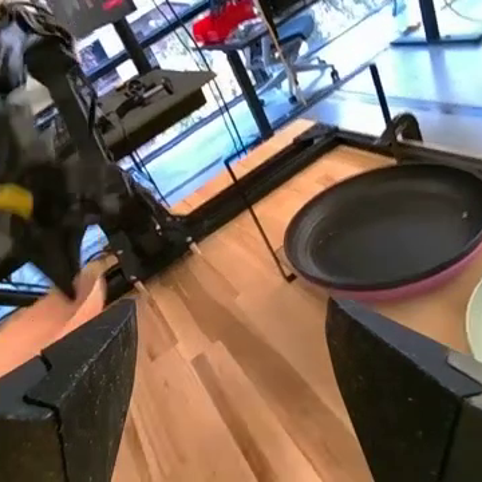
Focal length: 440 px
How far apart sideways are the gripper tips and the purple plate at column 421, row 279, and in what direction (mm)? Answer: 175 mm right
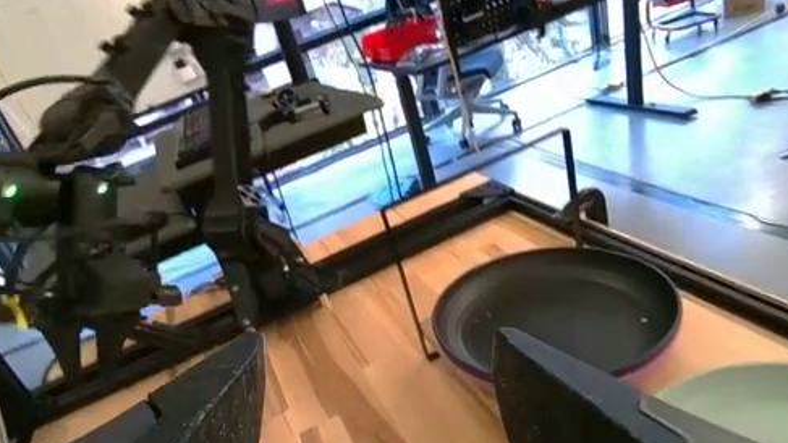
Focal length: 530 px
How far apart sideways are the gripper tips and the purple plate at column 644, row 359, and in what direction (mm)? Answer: 209 mm right
